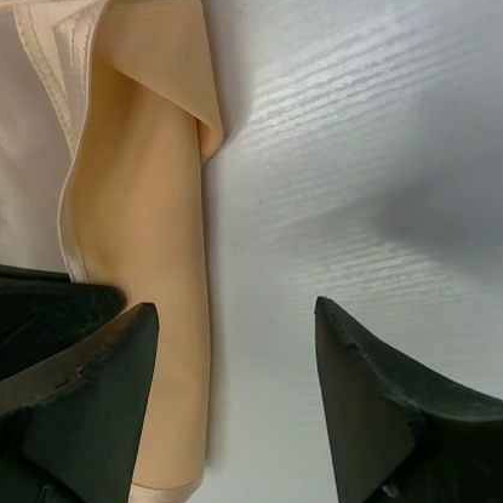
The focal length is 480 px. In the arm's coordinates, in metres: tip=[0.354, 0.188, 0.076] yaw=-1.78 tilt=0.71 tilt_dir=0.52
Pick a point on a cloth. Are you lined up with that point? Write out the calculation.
Cloth: at (64, 103)
Where the gripper would land, going straight down: (299, 259)
Error right in the image ≈ -0.108 m
Error up in the image ≈ 0.058 m
Image right, in the arm's axes = (cos(yaw), sin(yaw)) = (cos(-1.78), sin(-1.78)) = (-0.208, -0.978)
Image up, in the arm's axes = (-sin(yaw), cos(yaw)) = (0.978, -0.208)
Move = error right × image right + error up × image up = -0.108 × (-0.208, -0.978) + 0.058 × (0.978, -0.208) = (0.079, 0.094) m
Target = tip + move = (0.354, 0.188) + (0.079, 0.094) = (0.433, 0.282) m
Length of the move = √(0.079² + 0.094²) = 0.123 m
Lined up (within 0.02 m)? 0.123 ≥ 0.02, so no
